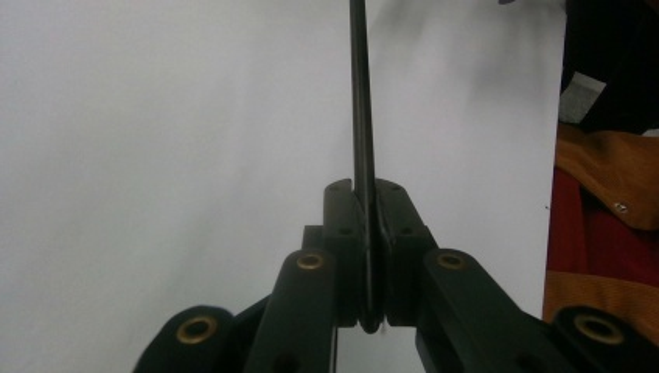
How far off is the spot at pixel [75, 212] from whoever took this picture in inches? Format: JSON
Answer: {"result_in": 5.9}
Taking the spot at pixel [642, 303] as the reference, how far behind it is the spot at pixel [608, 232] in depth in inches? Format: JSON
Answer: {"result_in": 1.6}
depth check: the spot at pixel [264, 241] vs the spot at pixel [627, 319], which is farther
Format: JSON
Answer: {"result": "spot at pixel [627, 319]"}
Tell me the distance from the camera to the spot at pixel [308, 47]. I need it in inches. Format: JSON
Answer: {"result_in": 9.3}
